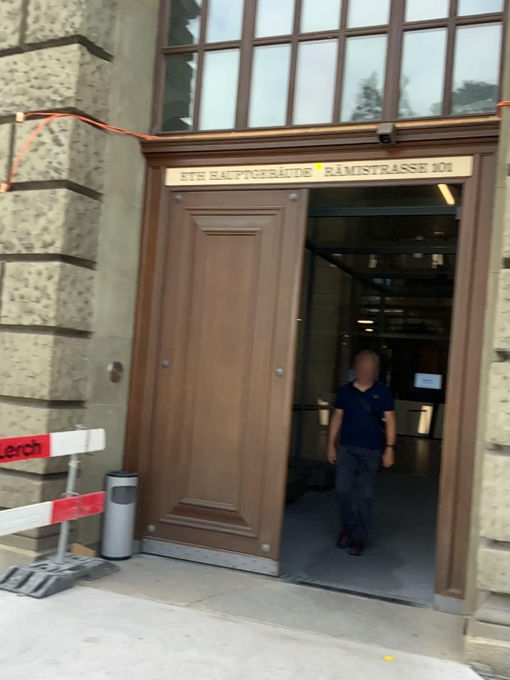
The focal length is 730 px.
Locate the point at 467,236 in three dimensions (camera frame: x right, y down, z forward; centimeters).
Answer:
(145, -71, 498)

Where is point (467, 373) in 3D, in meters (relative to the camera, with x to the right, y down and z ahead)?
(1.37, 0.21, 4.66)

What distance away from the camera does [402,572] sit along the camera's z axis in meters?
4.90

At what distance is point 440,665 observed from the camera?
366 centimetres

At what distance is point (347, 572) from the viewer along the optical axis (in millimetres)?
4902

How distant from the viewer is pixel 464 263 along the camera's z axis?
16.2 ft

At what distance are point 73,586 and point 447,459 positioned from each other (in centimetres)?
254

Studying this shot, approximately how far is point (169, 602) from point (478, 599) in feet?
5.97

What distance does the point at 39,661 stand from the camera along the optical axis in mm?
3543

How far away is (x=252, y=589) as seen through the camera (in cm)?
470

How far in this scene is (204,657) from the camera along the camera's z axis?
145 inches

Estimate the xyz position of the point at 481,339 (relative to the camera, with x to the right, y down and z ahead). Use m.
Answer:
(1.34, -0.01, 4.29)

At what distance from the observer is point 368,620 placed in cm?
427

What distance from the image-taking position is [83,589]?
15.0 feet
